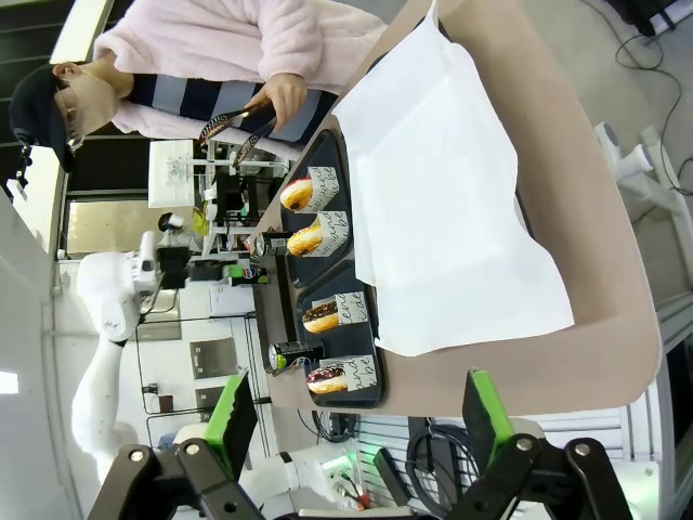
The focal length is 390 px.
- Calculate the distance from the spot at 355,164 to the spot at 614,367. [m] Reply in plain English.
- Just about 0.47 metres.
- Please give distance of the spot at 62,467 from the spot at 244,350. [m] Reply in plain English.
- My estimate is 2.08 metres.
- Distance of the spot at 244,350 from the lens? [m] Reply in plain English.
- Approximately 3.52 metres.
